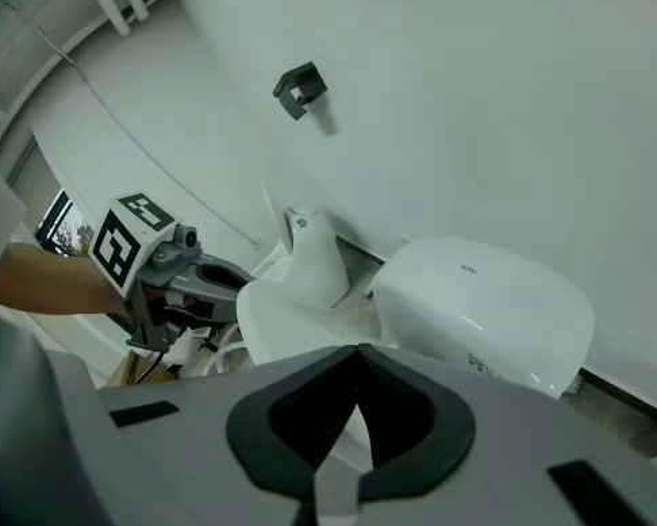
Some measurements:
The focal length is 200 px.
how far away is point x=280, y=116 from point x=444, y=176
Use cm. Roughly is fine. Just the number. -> 93
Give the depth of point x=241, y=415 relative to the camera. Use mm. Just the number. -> 53
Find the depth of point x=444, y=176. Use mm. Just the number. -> 416
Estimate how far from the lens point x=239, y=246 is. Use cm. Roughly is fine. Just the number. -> 175
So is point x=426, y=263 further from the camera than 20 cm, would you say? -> yes
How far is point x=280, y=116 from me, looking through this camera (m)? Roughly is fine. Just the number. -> 0.92
